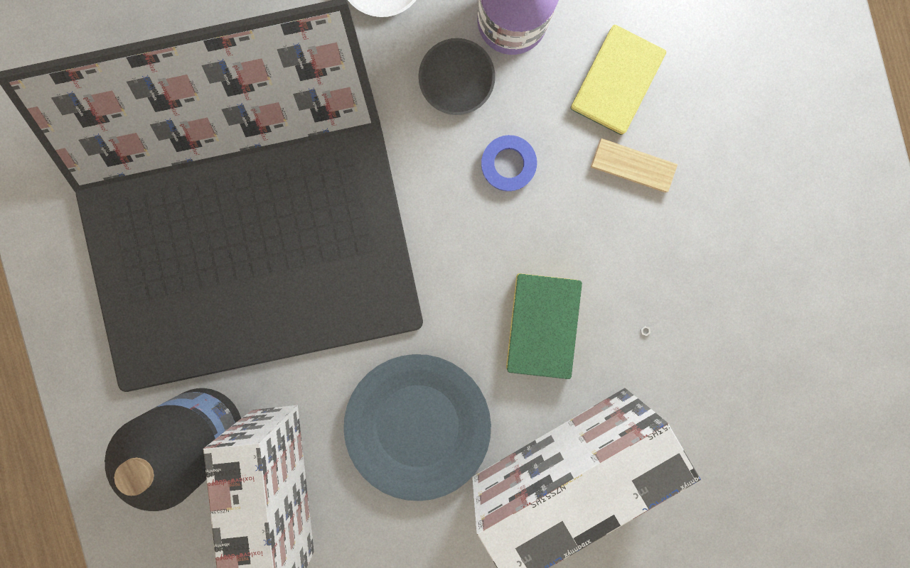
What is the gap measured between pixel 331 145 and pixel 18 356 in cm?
115.4

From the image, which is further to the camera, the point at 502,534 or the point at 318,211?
the point at 318,211

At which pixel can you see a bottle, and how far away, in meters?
[167, 449], 1.167 meters

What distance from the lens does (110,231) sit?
1414 mm

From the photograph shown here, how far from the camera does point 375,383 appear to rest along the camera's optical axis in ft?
4.649

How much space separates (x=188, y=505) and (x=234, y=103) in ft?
1.445

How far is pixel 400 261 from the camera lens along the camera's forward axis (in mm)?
1415

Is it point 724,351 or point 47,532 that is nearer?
point 724,351

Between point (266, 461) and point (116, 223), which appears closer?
point (266, 461)

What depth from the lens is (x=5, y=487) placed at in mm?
2338

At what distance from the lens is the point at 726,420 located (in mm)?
1432

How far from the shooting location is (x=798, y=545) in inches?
56.51

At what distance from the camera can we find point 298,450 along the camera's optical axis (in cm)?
140.1

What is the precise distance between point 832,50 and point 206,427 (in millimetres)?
768

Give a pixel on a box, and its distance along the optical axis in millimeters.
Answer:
(579, 483), 1144 millimeters

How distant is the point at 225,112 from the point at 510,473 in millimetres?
465

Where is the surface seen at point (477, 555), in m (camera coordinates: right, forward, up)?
(0.024, 1.436, -0.296)

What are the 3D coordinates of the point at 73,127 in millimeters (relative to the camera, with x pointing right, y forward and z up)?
(-380, 1316, 156)

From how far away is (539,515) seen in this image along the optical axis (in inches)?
45.06
